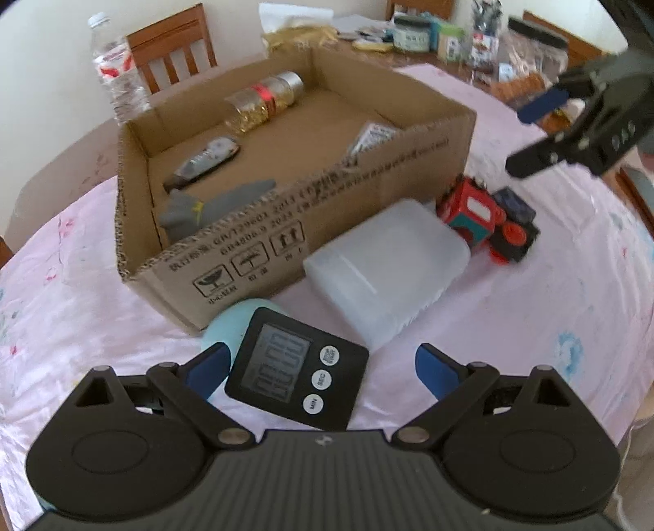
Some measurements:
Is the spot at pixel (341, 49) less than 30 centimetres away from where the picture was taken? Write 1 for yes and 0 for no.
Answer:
0
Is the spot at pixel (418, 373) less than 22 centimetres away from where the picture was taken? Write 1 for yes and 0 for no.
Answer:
1
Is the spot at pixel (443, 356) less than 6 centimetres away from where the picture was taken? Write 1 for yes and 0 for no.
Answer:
0
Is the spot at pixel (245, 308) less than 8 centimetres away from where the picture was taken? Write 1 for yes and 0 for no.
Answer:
0
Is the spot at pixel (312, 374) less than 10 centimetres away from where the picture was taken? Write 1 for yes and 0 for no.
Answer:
0
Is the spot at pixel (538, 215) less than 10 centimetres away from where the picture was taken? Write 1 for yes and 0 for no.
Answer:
0
